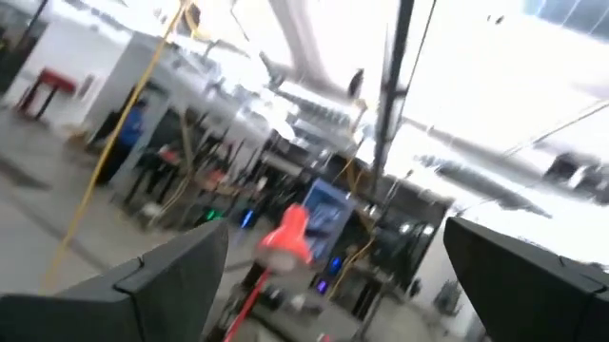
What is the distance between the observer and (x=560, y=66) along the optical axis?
2334 mm

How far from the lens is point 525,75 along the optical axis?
8.455 feet

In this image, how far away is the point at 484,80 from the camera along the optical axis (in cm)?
287.9

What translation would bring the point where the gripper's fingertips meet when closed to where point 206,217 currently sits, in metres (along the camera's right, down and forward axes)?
(-1.608, 0.662, 4.767)

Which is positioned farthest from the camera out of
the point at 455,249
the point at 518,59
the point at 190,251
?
the point at 518,59

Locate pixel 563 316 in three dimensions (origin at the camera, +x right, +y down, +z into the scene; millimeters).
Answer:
(53, 30, 63)

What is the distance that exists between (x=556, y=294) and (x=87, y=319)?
0.292 feet

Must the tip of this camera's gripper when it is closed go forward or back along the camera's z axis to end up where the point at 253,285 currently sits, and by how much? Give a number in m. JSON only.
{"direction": "forward", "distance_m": 1.114}

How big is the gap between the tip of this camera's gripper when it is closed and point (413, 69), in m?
2.00

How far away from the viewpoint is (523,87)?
8.903 feet

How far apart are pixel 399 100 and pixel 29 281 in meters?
2.82

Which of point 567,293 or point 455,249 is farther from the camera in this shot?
point 455,249

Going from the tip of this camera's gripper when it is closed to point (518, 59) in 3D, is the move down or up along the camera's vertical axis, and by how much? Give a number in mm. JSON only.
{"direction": "up", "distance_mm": 948}

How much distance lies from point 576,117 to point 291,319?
305.6 centimetres

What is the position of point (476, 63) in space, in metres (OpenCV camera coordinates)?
(1.512, -0.993, 2.727)

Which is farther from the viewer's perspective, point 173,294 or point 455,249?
point 455,249

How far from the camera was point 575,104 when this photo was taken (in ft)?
8.57

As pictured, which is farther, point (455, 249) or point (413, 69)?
point (413, 69)

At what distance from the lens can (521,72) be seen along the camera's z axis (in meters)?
2.58

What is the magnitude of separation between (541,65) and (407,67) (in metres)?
1.40

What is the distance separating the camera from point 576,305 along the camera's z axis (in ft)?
0.20

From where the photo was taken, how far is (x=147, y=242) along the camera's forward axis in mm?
3608

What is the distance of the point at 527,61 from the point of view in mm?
2440

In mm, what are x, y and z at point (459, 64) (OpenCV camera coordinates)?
(1416, -1025, 2845)

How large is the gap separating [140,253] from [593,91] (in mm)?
4396

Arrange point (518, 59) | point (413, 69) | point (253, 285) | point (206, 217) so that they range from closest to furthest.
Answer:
point (253, 285), point (413, 69), point (518, 59), point (206, 217)

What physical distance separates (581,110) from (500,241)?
11.447 ft
